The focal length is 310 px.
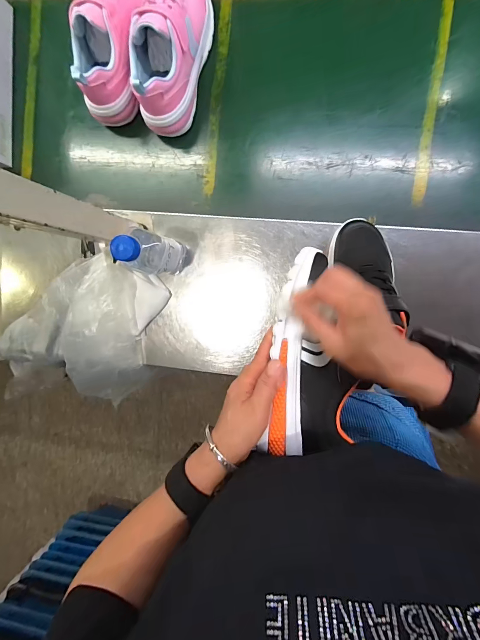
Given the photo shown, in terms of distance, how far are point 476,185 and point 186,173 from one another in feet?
1.551

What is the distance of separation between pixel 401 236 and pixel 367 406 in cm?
25.7

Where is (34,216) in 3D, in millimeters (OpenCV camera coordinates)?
(-198, -101, 299)

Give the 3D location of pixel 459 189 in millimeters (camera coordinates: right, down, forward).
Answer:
(345, -207, 479)

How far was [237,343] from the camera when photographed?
1.807ft

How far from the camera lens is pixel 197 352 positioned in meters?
0.551

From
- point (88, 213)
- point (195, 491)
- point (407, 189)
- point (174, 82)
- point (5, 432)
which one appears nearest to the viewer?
point (195, 491)

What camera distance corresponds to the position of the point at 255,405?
30.3 centimetres

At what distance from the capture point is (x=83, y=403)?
4.328ft

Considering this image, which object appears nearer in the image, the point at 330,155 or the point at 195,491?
the point at 195,491

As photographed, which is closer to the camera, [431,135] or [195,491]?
[195,491]

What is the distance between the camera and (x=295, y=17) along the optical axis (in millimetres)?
483

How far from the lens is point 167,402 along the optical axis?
132.0cm

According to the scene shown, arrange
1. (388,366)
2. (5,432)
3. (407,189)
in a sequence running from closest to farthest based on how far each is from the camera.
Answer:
(388,366), (407,189), (5,432)

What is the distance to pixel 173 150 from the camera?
1.754 feet

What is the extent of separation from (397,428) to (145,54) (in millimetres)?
636

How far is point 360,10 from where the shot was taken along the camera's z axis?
46.2 centimetres

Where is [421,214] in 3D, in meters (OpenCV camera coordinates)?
(0.291, -0.170, 0.491)

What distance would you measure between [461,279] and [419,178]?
0.173 meters

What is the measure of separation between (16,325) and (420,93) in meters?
0.776

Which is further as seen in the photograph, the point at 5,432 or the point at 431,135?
the point at 5,432

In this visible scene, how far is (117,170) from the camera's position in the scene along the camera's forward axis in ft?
1.803
